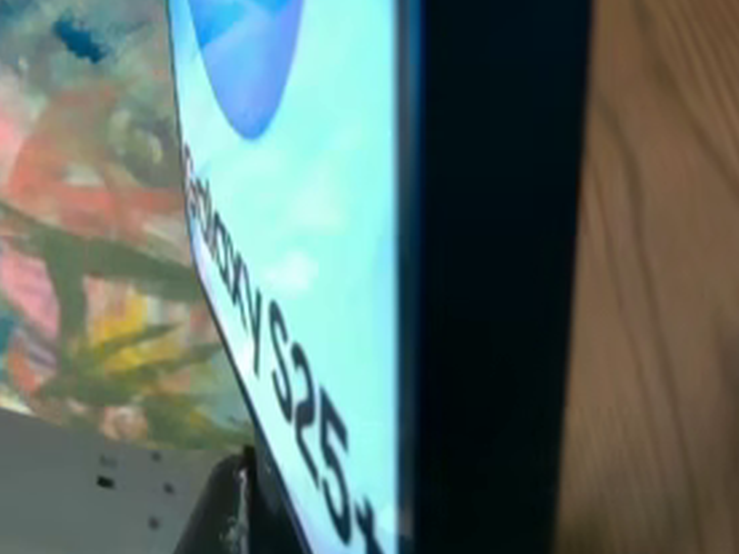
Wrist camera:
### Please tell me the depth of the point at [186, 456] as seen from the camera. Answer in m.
0.408 metres

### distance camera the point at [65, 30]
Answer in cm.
85.5 centimetres

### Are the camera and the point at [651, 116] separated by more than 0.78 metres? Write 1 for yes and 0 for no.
0

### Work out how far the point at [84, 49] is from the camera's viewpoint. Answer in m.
0.874 metres

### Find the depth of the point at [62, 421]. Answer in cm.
144.5 centimetres

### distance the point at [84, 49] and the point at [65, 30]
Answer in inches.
1.1 inches

